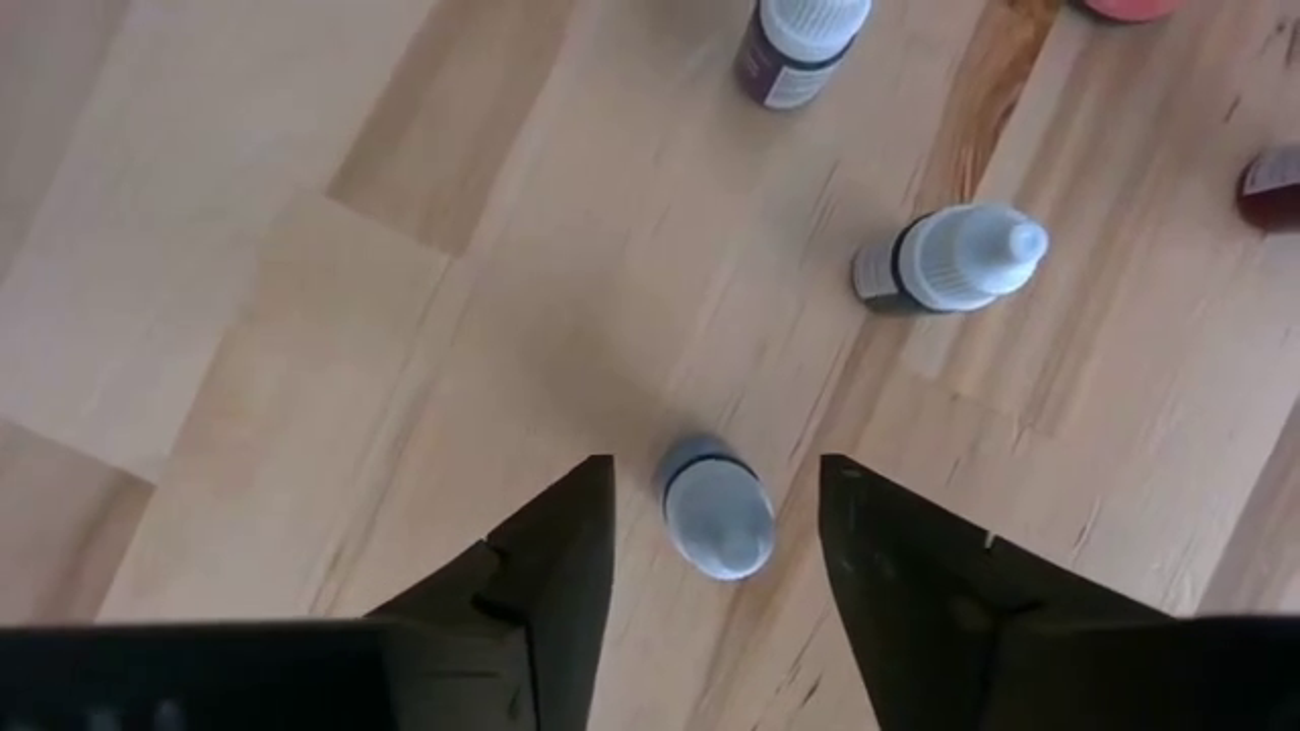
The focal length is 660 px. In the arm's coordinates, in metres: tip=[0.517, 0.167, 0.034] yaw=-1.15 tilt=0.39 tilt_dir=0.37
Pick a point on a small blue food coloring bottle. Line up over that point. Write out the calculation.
Small blue food coloring bottle: at (716, 506)
Spot straight below the gripper: (724, 479)
Gap right in the picture ≈ -0.003 m
Gap up in the picture ≈ -0.003 m
Picture right, in the arm's axes = (cos(yaw), sin(yaw)) = (cos(-1.15), sin(-1.15)) = (0.408, -0.913)
Picture up, in the arm's axes = (-sin(yaw), cos(yaw)) = (0.913, 0.408)
Move = gap right · picture right + gap up · picture up = -0.003 · (0.408, -0.913) + (-0.003) · (0.913, 0.408) = (-0.004, 0.002) m
Target = tip + move = (0.517, 0.167) + (-0.004, 0.002) = (0.513, 0.169) m
Distance to move = √((-0.004)² + 0.002²) = 0.004 m
Lined up to begin with (within 0.02 m)? 0.004 < 0.02, so yes
